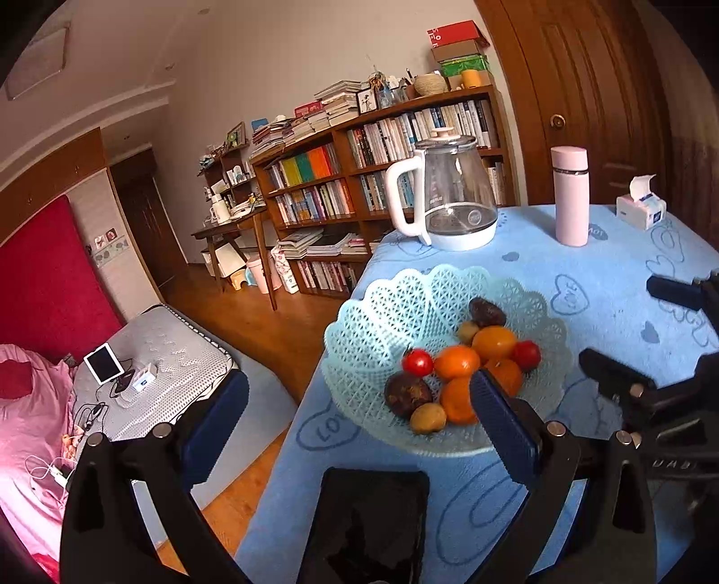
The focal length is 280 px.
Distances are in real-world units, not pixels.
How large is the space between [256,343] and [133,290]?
7.521 feet

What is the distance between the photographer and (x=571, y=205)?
0.321m

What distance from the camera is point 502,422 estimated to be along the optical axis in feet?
0.255

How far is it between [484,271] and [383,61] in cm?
142.6

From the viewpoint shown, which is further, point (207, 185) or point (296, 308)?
point (207, 185)

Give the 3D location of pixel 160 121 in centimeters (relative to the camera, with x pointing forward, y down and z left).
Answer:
(279.4, -264.6, 300.8)

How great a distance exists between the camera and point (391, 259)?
45.8 centimetres

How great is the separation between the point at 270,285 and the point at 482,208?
6.120 feet

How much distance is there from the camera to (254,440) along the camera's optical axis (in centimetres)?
95.7

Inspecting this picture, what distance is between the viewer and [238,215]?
1840 mm

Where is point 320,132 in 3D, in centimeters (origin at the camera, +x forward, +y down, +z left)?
(127.5, -85.3, 19.4)

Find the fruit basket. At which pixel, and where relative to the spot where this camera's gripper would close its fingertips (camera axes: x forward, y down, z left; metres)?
(382, 315), offset (0.163, -0.012, -0.028)

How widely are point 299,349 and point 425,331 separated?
4.654 ft

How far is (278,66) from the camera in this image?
1.389m

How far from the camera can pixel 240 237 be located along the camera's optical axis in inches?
115.72

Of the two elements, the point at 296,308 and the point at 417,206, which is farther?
the point at 296,308

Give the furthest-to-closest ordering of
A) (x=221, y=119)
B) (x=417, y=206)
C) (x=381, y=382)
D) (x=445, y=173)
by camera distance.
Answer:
(x=221, y=119)
(x=417, y=206)
(x=445, y=173)
(x=381, y=382)

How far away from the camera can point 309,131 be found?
1.326 metres
